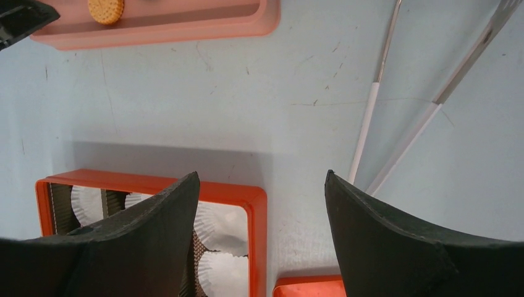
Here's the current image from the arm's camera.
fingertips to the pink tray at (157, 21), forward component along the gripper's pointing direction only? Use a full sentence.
Along the gripper's pointing direction, the pink tray at (157, 21) lies ahead of the fingertips by 249 mm.
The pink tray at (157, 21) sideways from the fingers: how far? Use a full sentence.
The arm's lateral step to align the jaws with the pink tray at (157, 21) is 131 mm to the left.
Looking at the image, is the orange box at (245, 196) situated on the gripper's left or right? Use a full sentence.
The orange box at (245, 196) is positioned to the gripper's left.
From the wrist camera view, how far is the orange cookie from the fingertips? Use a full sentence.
The gap from the gripper tips to the orange cookie is around 319 mm.
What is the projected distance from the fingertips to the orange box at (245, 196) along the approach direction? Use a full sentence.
Depth-wise, along the approach, the orange box at (245, 196) lies in front of the fingers by 65 mm.
